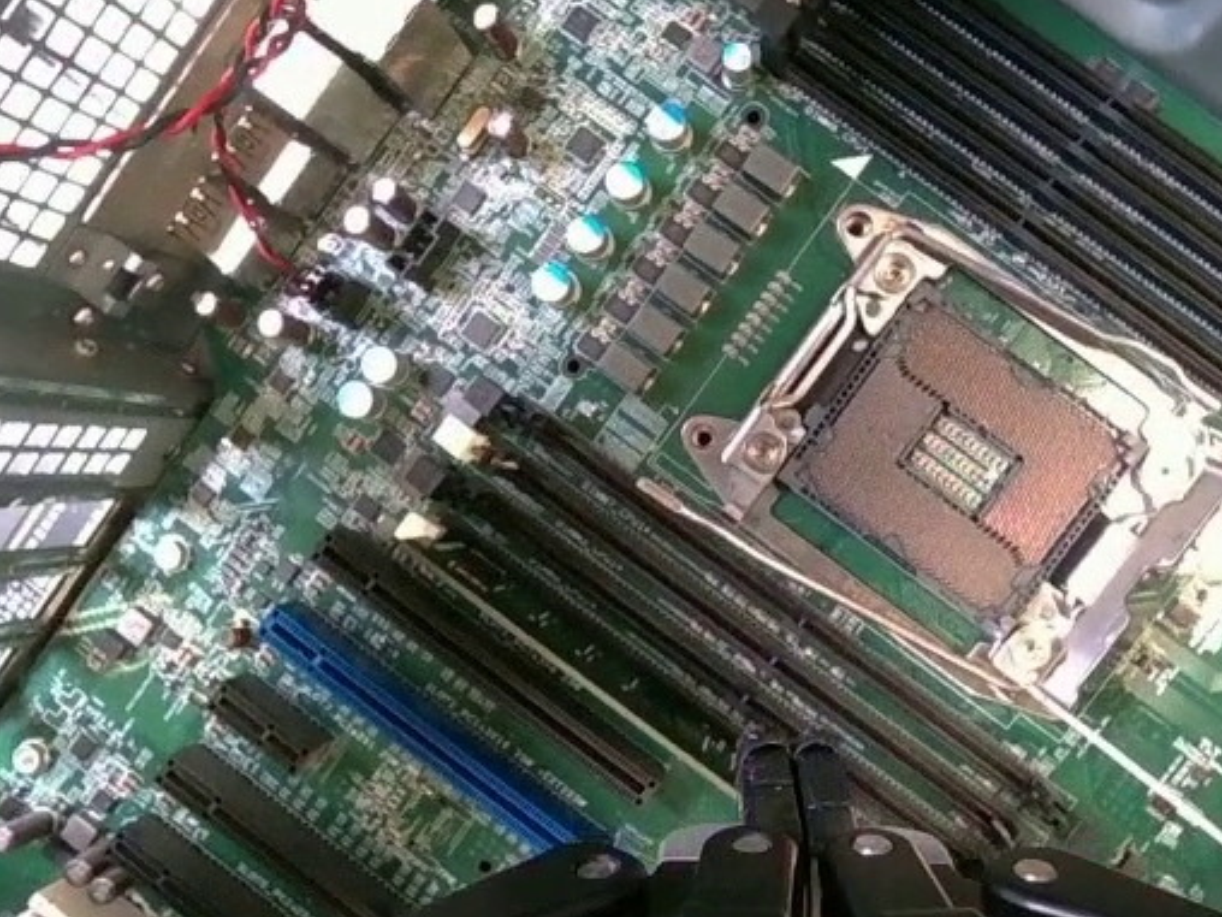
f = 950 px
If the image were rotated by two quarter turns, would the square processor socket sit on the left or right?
left

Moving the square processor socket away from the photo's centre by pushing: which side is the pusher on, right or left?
left

